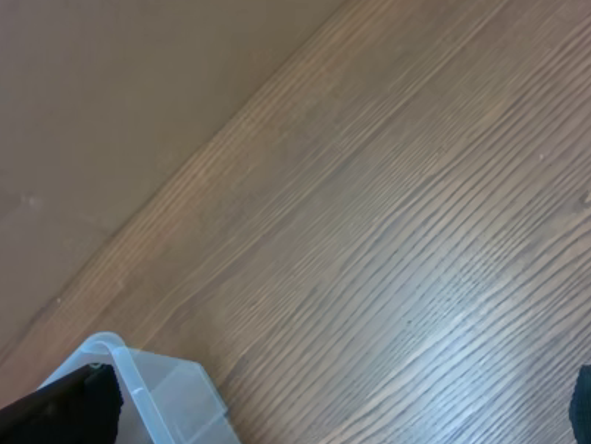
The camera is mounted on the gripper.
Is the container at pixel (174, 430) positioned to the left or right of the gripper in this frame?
left
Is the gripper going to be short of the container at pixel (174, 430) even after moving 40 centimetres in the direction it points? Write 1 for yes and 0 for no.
0
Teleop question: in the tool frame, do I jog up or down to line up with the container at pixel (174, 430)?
down
